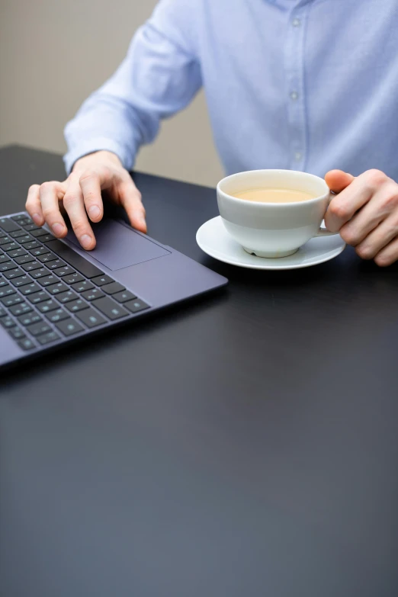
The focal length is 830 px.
Input: What is the direct line distance between the keyboard key @ 74,258 and the white saucer @ 242,258?
Output: Around 0.173 m.
Input: What's the depth of the white coffee cup @ 274,217 in this frame?
Output: The white coffee cup @ 274,217 sits about 0.808 m away.
Input: So how far away from us is the white saucer @ 242,258 in this picture?
Output: Maybe 0.852 m.
Input: How far is the spot at 330,292 to the white coffee cup @ 274,217?
Output: That's roughly 0.093 m.
